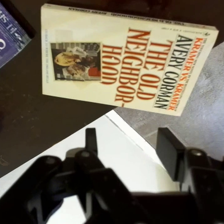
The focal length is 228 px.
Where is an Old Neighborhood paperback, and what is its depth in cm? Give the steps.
Pixel: (122, 65)
Endpoints: (41, 49), (200, 72)
Size in the image = √((200 − 41)² + (72 − 49)²) = 161 px
Physical size ≈ 17.6 cm
Depth = focal length × physical size ÷ size in the image = 228 × 17.6 ÷ 161 = 24.9 cm
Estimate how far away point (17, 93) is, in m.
0.334
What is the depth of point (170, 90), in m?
0.264
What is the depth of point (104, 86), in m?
0.275
